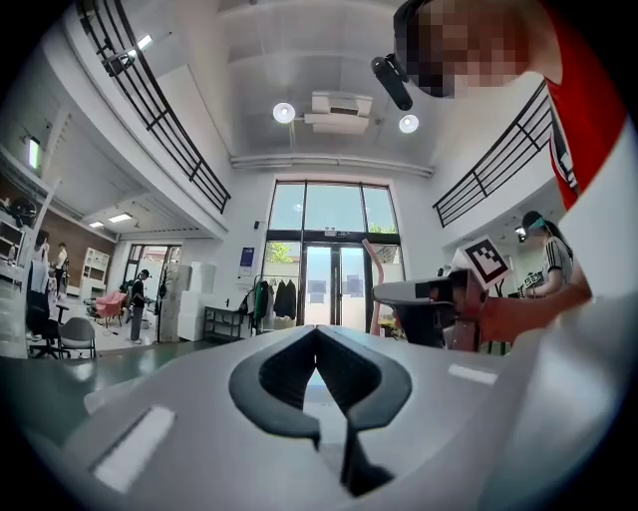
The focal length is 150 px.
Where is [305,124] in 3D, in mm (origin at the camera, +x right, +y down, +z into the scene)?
(-323, -3793, 3632)

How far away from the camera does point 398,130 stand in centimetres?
353.9

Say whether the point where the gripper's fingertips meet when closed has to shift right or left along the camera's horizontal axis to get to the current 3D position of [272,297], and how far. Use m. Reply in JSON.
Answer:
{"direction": "left", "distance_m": 0.965}

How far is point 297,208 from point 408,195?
11.734ft

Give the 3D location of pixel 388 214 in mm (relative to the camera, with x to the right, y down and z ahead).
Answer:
(2240, -1219, 4369)

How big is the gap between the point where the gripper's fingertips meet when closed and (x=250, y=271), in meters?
3.600

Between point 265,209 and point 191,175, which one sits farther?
point 265,209

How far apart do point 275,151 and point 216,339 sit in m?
5.646

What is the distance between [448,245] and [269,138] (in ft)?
21.354

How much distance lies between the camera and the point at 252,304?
9.457 feet

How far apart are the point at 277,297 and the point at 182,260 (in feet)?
9.812

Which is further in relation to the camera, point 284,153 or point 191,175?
point 284,153

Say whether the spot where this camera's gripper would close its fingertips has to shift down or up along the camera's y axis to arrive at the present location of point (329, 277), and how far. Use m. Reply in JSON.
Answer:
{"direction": "down", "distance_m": 0.570}

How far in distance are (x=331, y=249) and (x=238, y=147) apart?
14.334 feet

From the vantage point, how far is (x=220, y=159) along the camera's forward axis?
3.381m

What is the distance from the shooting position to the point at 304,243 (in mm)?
3902

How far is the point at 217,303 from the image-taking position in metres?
3.091

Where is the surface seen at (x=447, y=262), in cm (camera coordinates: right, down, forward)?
(381.3, 29.2, 359.1)

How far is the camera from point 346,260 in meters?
3.864

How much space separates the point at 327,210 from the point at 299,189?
45.16 inches

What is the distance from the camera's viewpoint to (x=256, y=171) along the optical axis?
4338 mm

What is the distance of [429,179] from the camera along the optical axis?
434.7cm

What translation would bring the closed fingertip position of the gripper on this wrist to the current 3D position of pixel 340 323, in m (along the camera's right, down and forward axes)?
(0.563, 1.645, 3.274)

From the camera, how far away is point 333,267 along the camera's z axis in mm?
3793
